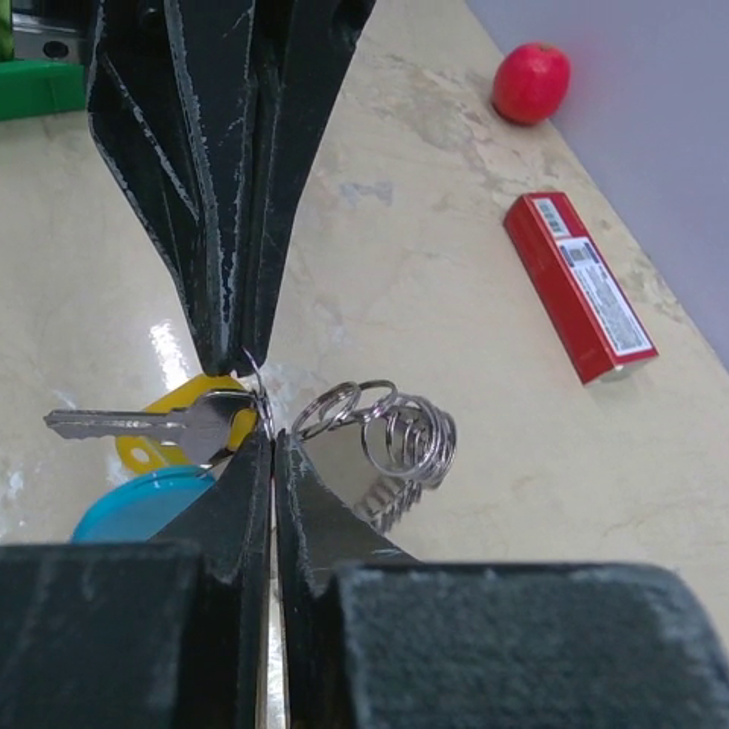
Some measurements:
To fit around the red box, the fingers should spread 6 centimetres.
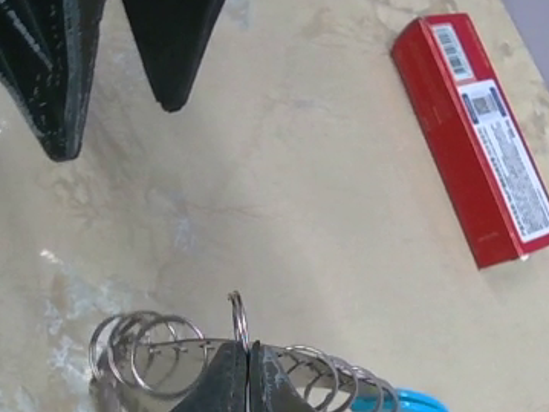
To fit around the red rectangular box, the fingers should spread 6 centimetres.
